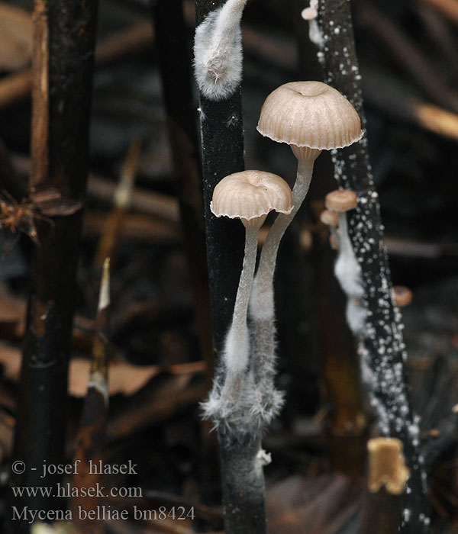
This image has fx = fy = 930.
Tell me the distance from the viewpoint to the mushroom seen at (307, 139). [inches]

4.2 inches

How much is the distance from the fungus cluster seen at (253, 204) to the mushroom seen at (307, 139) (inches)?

0.4 inches

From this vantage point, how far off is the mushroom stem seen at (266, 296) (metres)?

0.120 metres

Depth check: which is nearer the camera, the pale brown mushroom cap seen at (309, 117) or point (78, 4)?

the pale brown mushroom cap seen at (309, 117)

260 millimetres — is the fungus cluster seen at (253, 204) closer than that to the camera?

yes

